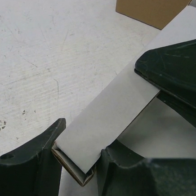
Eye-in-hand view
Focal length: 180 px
Hey, which is nearer the camera, the spot at (x=171, y=27) or the spot at (x=80, y=72)?
Answer: the spot at (x=171, y=27)
Would you say the paper box at (x=109, y=115) lies more than 0.044 m from where the camera is? (yes/no)
Answer: yes
How far into the scene is the spot at (x=152, y=56), counting from the camera?
Answer: 0.100 m
Next, the distance between the paper box at (x=109, y=115) and the spot at (x=150, y=96).
Answer: 0.026 m
Can you measure the spot at (x=150, y=87) to the spot at (x=114, y=136)?
Answer: 0.035 m
Report the depth value at the spot at (x=150, y=96).
Answer: 0.102 m
The spot at (x=193, y=13) is further than the spot at (x=114, y=136) by how much?
Answer: 0.023 m
How far is the spot at (x=152, y=56) from the spot at (x=193, y=13)?
Answer: 0.052 m
